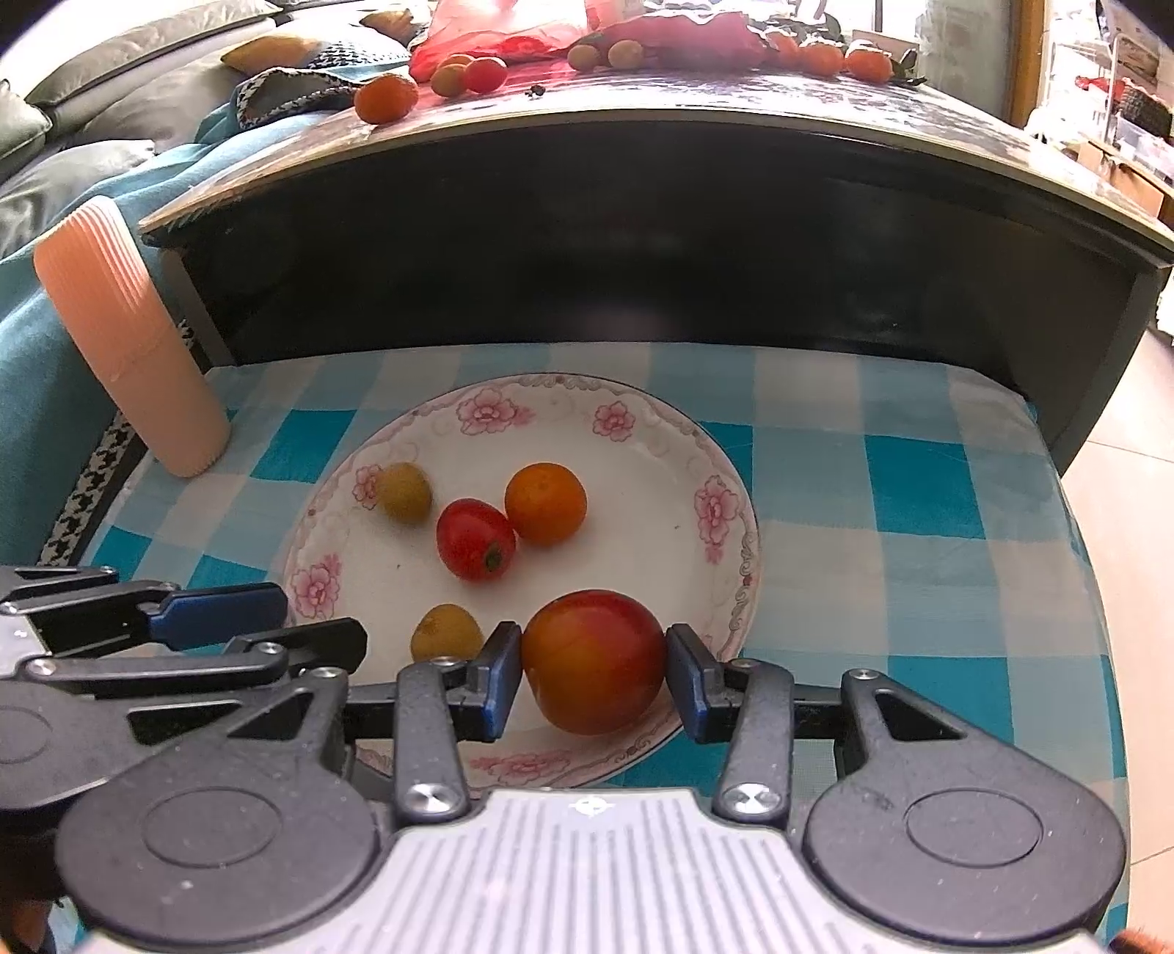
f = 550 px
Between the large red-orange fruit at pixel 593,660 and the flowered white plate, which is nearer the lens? The large red-orange fruit
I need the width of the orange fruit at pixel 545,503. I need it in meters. 0.031 metres
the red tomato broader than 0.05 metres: No
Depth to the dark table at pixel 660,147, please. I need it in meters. 0.192 metres
